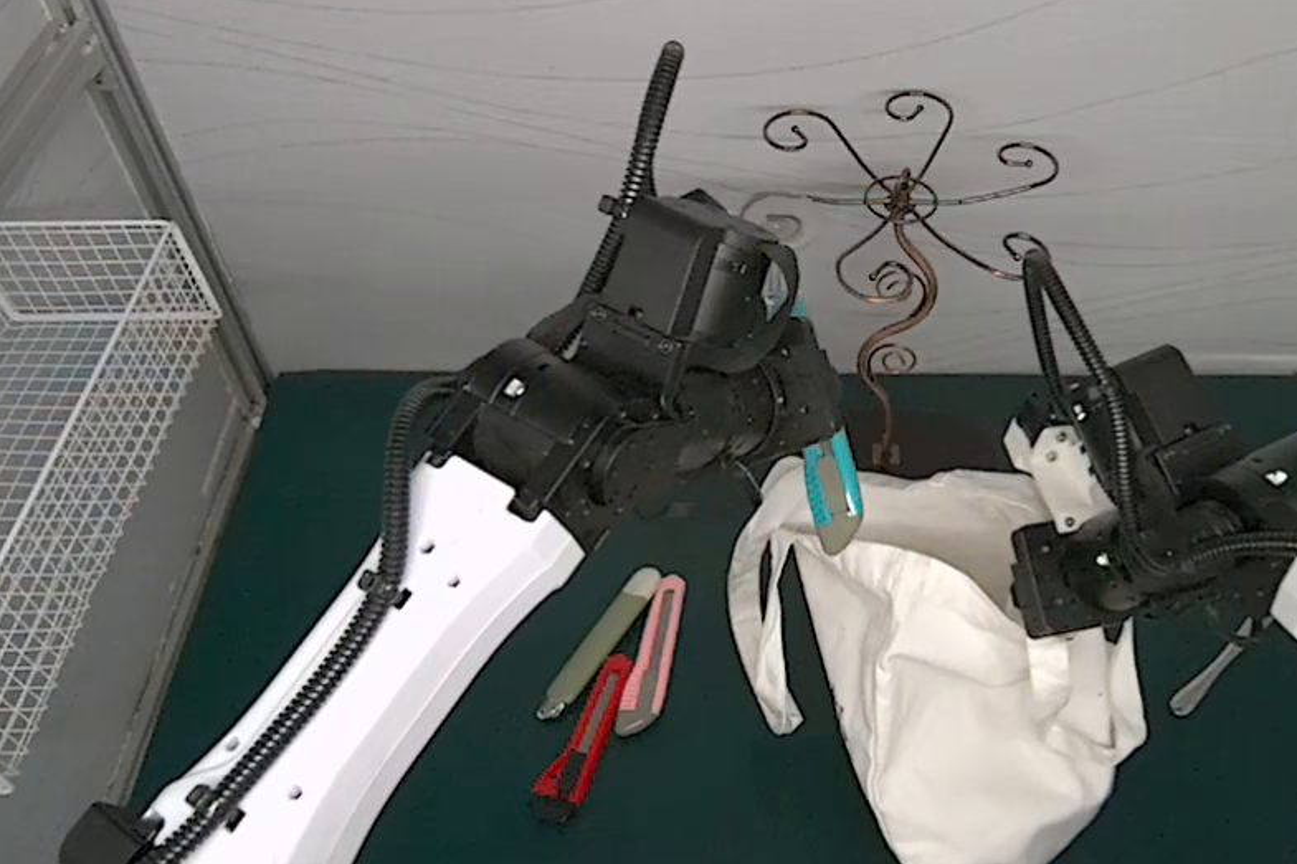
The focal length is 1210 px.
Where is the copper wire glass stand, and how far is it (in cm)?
(897, 250), 95.5 cm
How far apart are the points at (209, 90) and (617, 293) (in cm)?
68.1
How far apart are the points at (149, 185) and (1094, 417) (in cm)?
85.7
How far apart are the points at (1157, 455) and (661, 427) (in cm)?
26.4
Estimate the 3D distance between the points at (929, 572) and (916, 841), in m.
0.185
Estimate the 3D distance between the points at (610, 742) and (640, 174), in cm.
57.7
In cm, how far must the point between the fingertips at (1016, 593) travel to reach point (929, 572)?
8.9
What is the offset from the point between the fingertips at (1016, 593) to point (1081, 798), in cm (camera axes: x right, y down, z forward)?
4.9, 14.4, 2.2
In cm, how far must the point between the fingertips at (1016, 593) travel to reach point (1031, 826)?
15.8
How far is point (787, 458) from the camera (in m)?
0.642
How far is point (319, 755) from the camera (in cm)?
44.0
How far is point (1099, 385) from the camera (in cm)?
63.3
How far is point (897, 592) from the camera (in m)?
0.763
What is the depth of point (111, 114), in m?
0.996
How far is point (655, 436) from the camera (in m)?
0.493
